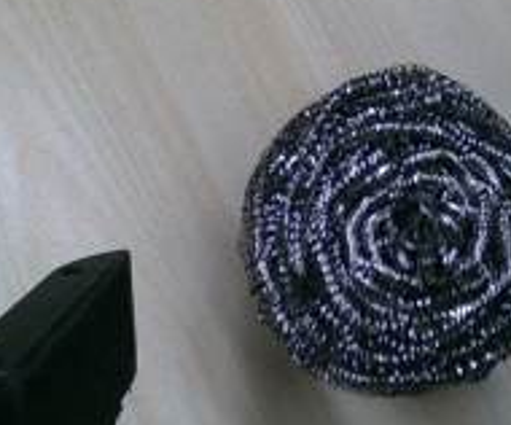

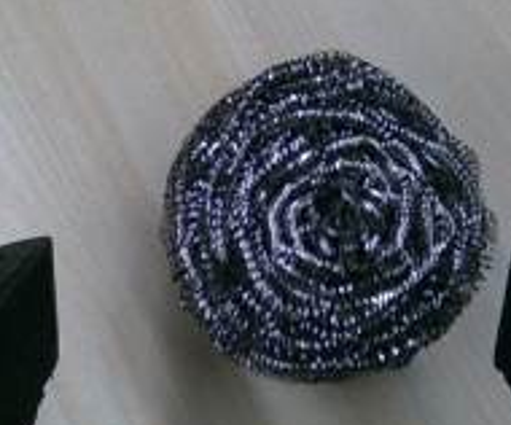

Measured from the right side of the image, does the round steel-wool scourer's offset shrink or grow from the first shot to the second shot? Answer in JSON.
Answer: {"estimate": "grow"}
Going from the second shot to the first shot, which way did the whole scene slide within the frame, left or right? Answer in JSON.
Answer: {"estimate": "right"}
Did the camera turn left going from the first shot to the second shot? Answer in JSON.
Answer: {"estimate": "no"}
